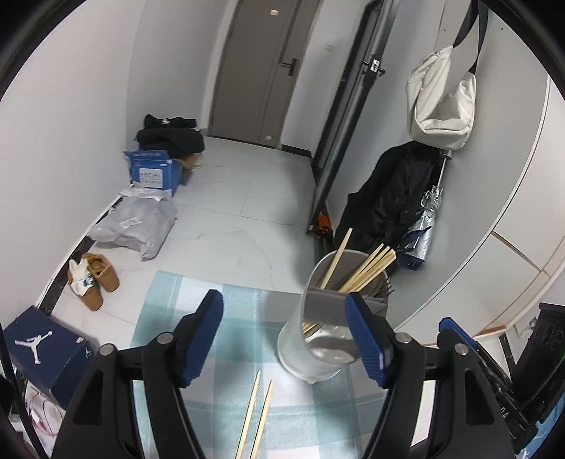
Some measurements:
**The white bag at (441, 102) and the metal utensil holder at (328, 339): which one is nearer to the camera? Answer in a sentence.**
Between the metal utensil holder at (328, 339) and the white bag at (441, 102), the nearer to the camera turns out to be the metal utensil holder.

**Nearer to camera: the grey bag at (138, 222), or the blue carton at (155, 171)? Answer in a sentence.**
For the grey bag at (138, 222) versus the blue carton at (155, 171), closer to the camera is the grey bag.

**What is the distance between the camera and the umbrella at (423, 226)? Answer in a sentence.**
Along the camera's viewing axis, the umbrella at (423, 226) is 17.5 inches out.

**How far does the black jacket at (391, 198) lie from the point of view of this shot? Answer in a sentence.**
Relative to the camera, the black jacket at (391, 198) sits at a depth of 18.6 inches.

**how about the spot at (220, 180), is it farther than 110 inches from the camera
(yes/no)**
No

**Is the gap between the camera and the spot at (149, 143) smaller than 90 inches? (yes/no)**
Yes

